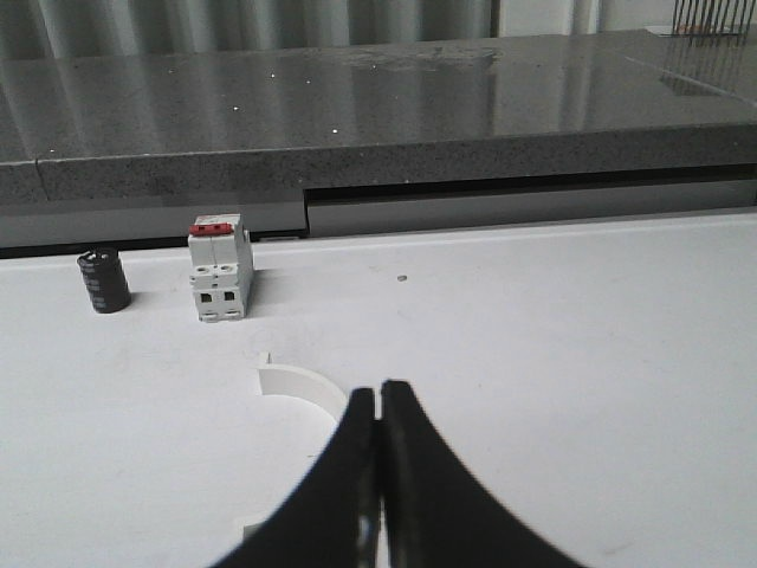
<question>For the white switch and the black cylinder, which is farther from the gripper's fingertips?</question>
<answer>The black cylinder</answer>
<question>Looking across the image horizontally, which side of the gripper fingers is the white clamp on?</question>
<answer>Left</answer>
<question>Which way does the white switch have to go in the picture to reach the white clamp? Up or down?</question>
<answer>Down</answer>
<question>Suppose the gripper extends 20 inches forward. Do the fingertips end up short of the point level with the white clamp? Write 1 for yes and 0 for no.</question>
<answer>0</answer>
